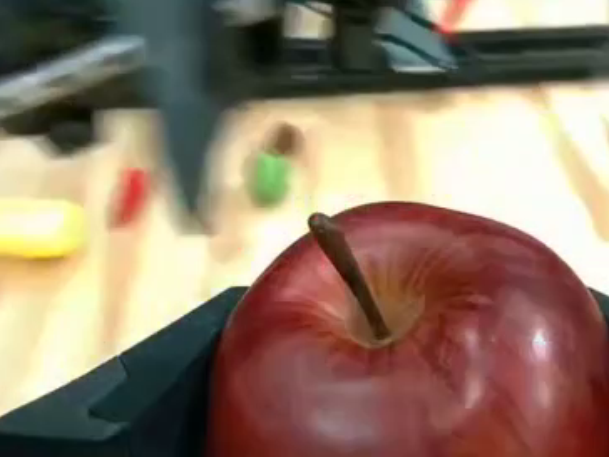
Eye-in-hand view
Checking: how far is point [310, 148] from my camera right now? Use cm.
46.3
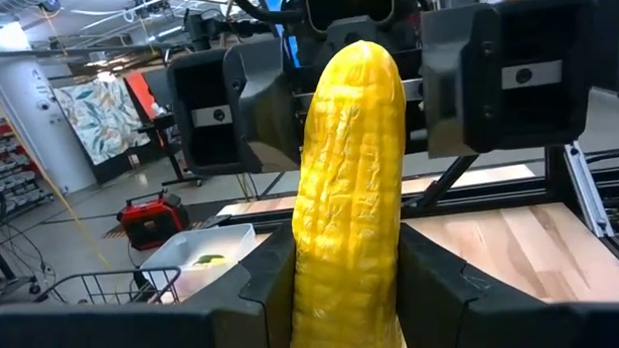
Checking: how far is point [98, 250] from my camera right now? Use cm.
319.9
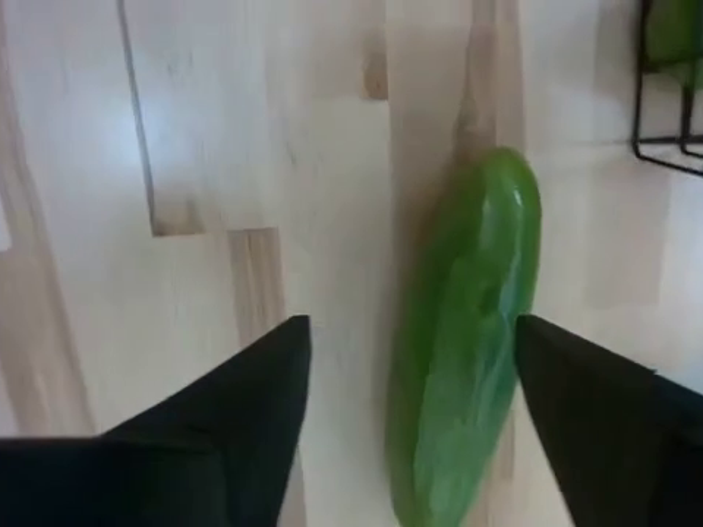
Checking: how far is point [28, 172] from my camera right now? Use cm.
15.9
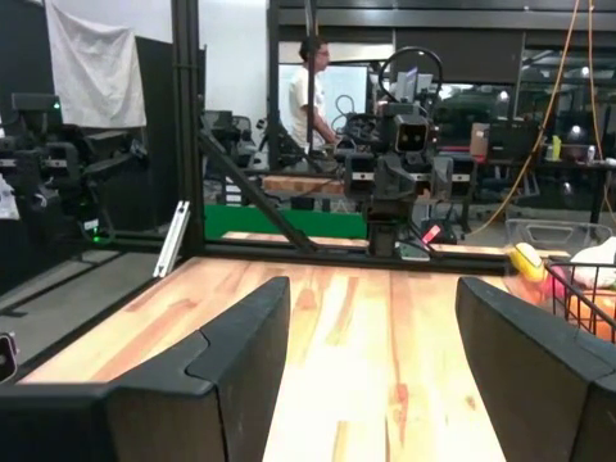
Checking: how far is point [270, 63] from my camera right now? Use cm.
338.2
